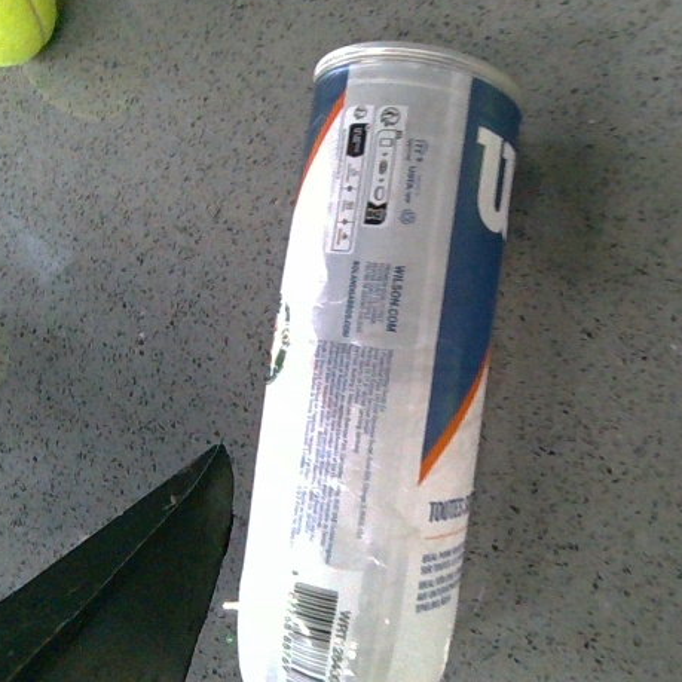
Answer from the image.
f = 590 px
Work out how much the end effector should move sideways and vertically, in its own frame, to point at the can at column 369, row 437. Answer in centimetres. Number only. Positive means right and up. [-2.3, -4.5]
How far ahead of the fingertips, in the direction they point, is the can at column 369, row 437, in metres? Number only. 0.060
